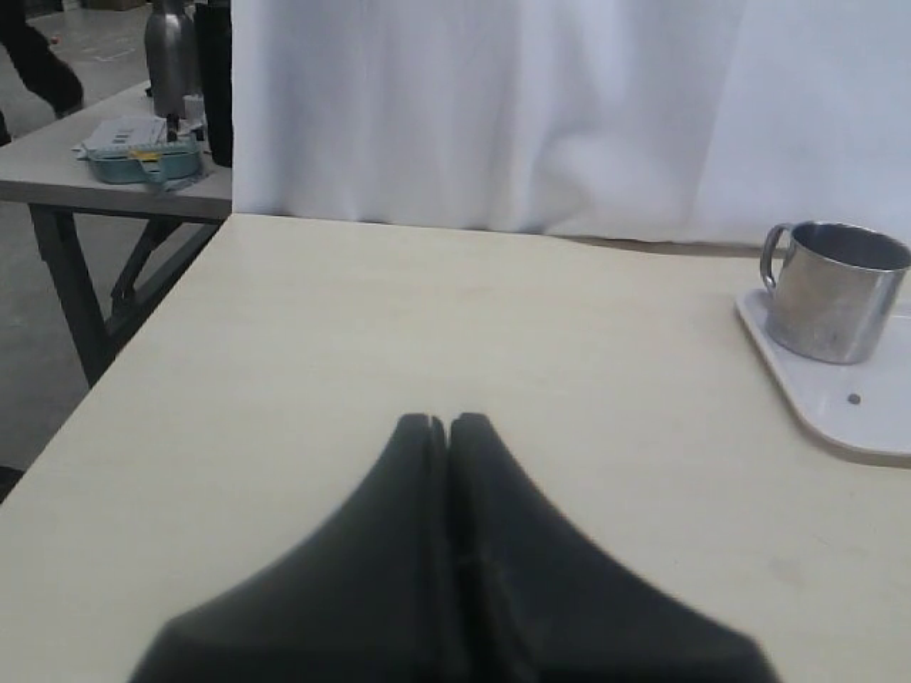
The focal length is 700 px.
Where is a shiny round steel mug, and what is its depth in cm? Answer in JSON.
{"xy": [833, 292], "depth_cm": 49.6}
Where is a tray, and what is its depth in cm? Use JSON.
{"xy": [856, 406], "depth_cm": 49.1}
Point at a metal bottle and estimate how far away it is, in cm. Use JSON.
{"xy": [172, 63], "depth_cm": 101.2}
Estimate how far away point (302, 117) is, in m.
0.668
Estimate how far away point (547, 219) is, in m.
0.699
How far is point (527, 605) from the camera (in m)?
0.063
